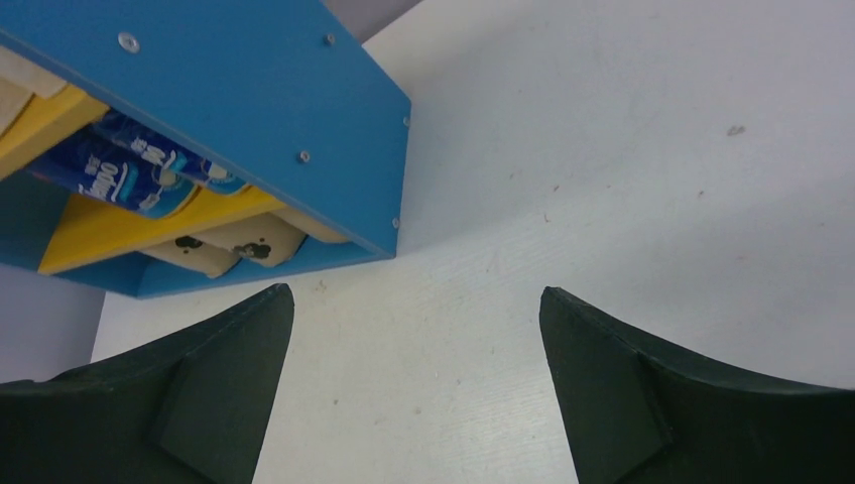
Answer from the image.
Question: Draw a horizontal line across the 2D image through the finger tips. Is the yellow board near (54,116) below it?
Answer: No.

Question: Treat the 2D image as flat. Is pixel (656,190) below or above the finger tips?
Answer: Pixel (656,190) appears above the finger tips in the 2D image.

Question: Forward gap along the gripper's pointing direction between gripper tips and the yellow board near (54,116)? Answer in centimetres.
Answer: About 14.9 cm along the axis.

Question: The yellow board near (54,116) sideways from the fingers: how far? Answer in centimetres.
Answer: Maybe 22.5 cm left.

